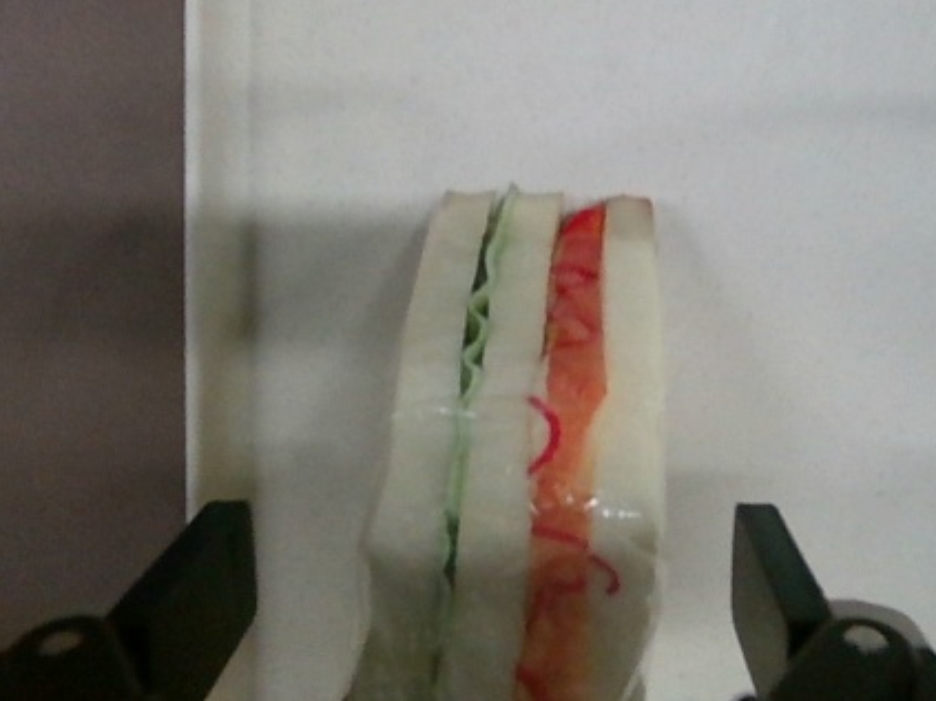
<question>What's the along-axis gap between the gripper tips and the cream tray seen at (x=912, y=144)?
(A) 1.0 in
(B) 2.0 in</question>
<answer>B</answer>
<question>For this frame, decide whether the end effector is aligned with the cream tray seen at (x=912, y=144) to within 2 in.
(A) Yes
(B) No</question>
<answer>B</answer>
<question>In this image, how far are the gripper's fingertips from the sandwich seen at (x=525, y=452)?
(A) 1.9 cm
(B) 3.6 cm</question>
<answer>B</answer>
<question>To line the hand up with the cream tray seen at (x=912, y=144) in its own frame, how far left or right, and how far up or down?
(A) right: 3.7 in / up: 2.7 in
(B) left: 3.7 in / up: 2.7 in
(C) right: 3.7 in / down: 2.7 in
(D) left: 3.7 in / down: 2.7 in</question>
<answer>A</answer>
